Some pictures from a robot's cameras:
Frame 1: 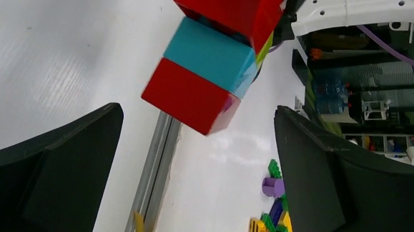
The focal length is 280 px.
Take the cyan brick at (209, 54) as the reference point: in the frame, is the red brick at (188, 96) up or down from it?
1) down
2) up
1
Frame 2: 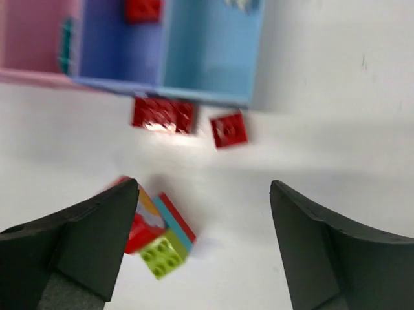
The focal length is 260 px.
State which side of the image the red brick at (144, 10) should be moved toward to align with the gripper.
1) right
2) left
1
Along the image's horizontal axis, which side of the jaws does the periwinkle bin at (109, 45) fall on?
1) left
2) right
1
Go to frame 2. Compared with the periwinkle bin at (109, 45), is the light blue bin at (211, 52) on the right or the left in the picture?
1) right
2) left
1
